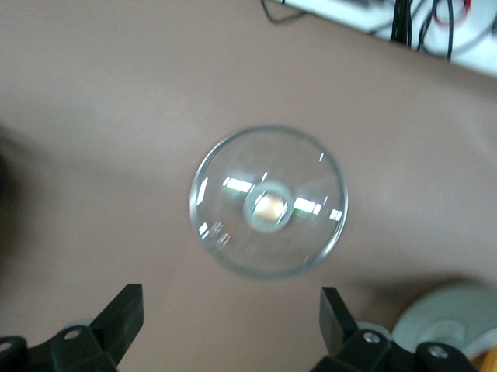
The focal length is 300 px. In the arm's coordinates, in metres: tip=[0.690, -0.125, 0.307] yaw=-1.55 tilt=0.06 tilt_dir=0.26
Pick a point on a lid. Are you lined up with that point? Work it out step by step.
Lid: at (225, 232)
Going straight down, the gripper lands at: (247, 223)
Error right in the image ≈ -0.035 m
Error up in the image ≈ -0.014 m
Image right, in the arm's axes = (cos(yaw), sin(yaw)) = (cos(-1.55), sin(-1.55)) = (0.021, -1.000)
Image up, in the arm's axes = (-sin(yaw), cos(yaw)) = (1.000, 0.021)
Move = error right × image right + error up × image up = -0.035 × (0.021, -1.000) + (-0.014) × (1.000, 0.021) = (-0.015, 0.035) m
New position = tip + move = (0.690, -0.125) + (-0.015, 0.035) = (0.675, -0.090) m
Length of the move = √((-0.015)² + 0.035²) = 0.038 m
Lined up (within 0.02 m)? 0.038 ≥ 0.02, so no
